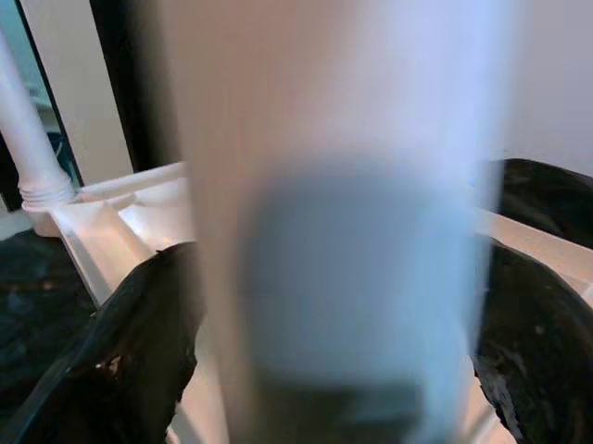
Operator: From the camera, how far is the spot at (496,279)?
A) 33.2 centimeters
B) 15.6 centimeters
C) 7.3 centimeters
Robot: C
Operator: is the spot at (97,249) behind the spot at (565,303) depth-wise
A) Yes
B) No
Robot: A
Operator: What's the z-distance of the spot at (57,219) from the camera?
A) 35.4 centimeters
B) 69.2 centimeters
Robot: A
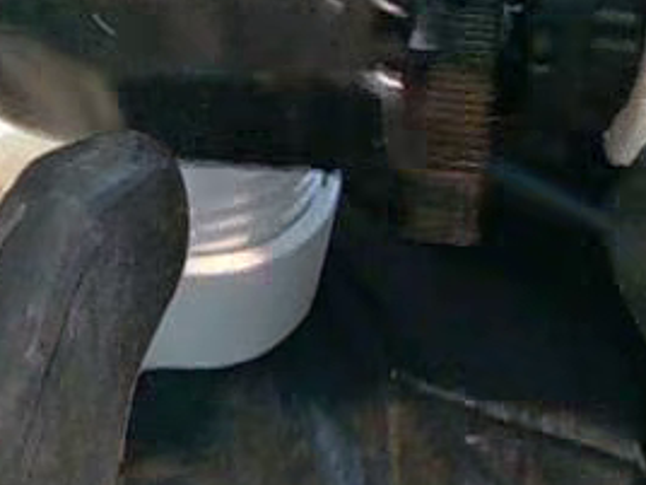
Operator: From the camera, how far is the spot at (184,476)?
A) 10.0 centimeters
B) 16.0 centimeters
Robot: B
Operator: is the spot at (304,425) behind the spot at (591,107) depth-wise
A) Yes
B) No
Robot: A
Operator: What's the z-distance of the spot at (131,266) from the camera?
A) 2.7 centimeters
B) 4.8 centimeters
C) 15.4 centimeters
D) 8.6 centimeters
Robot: D
